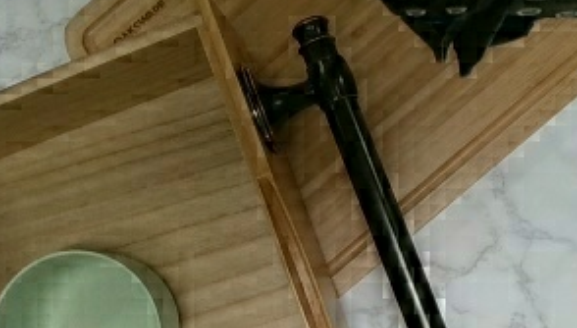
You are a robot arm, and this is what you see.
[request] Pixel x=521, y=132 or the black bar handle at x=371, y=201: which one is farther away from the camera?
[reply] Pixel x=521, y=132
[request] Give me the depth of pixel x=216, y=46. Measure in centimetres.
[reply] ~35.6 centimeters
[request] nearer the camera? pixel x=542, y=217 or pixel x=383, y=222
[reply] Pixel x=383, y=222
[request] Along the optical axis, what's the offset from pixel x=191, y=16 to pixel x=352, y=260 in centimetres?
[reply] ~6.8 centimeters
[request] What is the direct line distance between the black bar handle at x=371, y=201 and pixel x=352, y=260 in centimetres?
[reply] ~8.4 centimeters
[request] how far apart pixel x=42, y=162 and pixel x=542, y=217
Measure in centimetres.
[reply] ~36.3 centimeters
